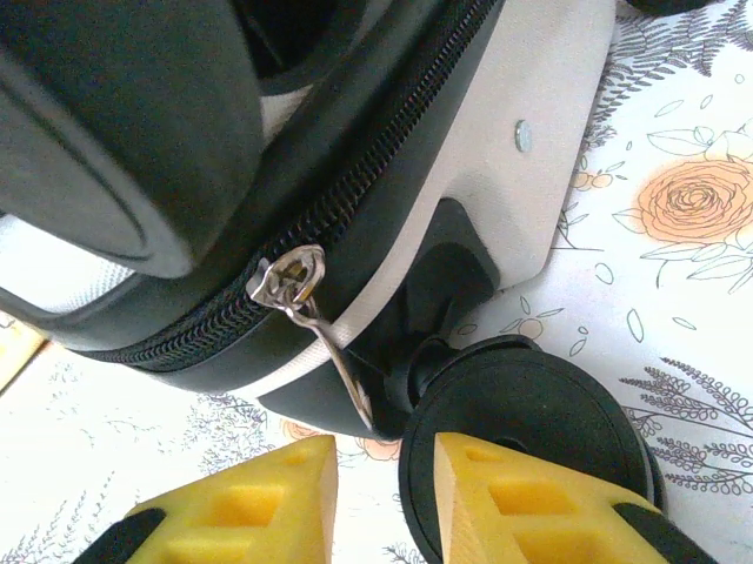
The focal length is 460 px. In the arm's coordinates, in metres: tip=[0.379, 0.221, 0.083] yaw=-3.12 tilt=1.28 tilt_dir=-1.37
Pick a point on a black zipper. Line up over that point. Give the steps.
Black zipper: pixel (215, 323)
Spot straight below the gripper: (385, 456)
Error right in the picture: about -0.012 m
Error up in the picture: about 0.012 m
Picture right, in the arm's axes = (cos(yaw), sin(yaw)) = (cos(-3.12), sin(-3.12)) = (-1.000, -0.022)
Picture up, in the arm's axes = (-sin(yaw), cos(yaw)) = (0.022, -1.000)
Move = error right * picture right + error up * picture up = -0.012 * (-1.000, -0.022) + 0.012 * (0.022, -1.000) = (0.012, -0.012) m
Target = tip + move = (0.379, 0.221) + (0.012, -0.012) = (0.391, 0.209) m
Length of the move = sqrt(0.012^2 + (-0.012)^2) = 0.017 m
Lined up before the move (within 0.02 m)? 0.017 < 0.02, so yes
